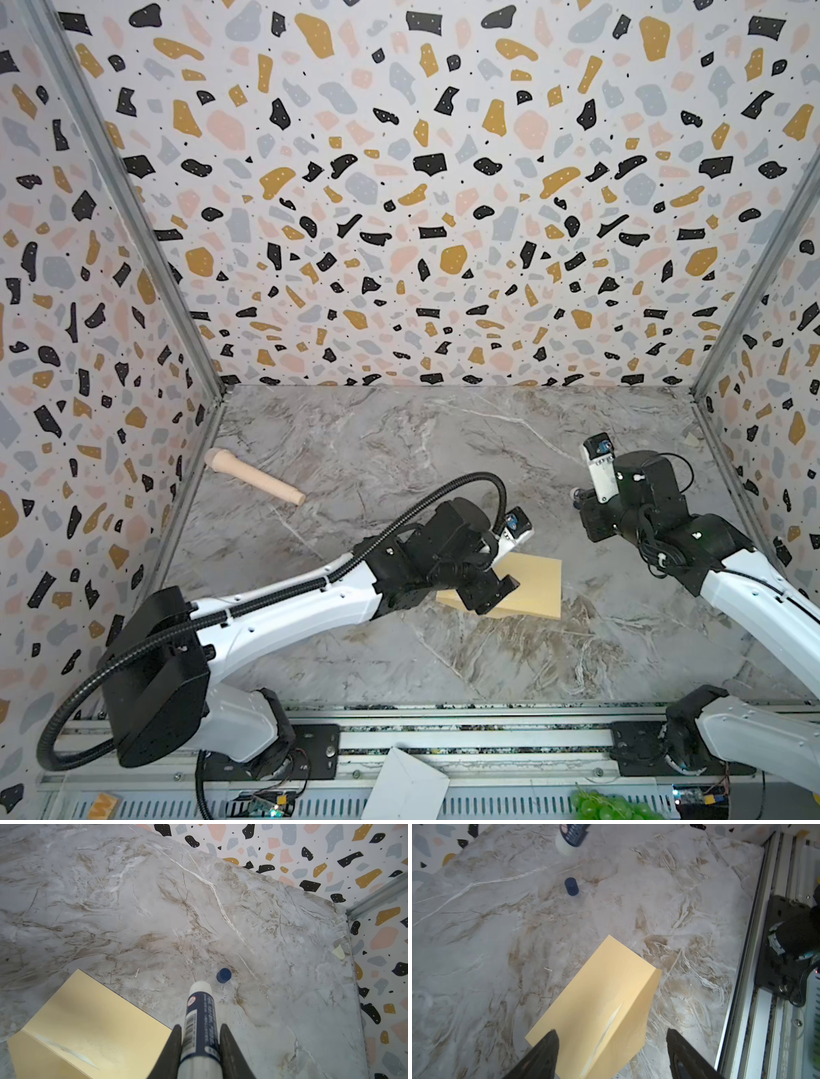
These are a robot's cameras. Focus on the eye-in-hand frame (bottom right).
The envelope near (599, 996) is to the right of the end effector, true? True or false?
False.

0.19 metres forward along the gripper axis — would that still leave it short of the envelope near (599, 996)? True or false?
False.

